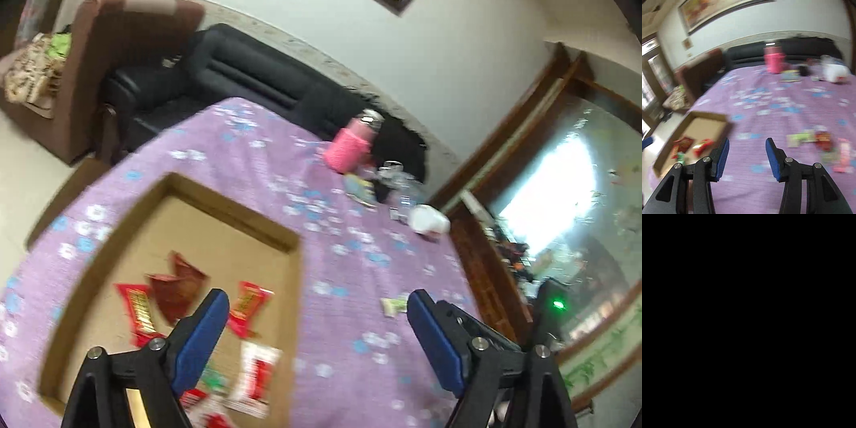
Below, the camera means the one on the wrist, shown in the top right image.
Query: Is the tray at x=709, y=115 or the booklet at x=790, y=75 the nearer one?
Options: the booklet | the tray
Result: the tray
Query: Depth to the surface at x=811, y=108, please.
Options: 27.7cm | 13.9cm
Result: 27.7cm
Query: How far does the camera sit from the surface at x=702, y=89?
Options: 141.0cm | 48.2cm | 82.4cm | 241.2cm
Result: 141.0cm
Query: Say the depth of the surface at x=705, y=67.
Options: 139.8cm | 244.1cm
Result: 139.8cm
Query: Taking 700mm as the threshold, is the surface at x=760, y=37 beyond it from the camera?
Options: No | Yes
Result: Yes
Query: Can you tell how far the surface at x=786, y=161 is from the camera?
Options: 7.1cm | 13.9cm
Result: 7.1cm
